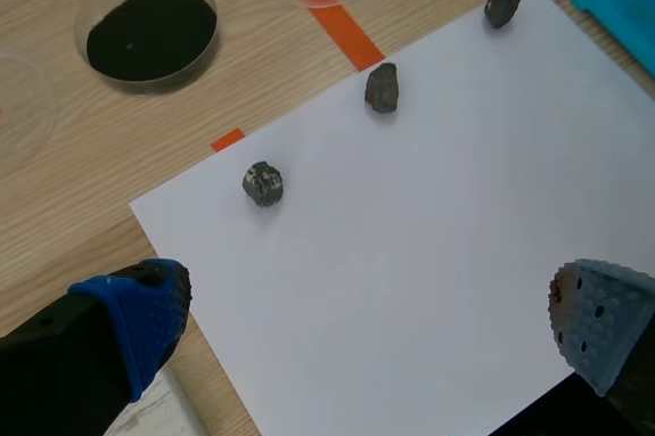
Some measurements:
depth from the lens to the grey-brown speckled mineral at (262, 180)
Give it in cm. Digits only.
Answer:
23.4
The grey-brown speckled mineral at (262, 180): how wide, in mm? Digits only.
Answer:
23
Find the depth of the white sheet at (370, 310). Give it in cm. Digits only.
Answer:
23.5
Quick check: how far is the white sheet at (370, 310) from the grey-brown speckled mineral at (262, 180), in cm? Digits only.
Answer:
8.8
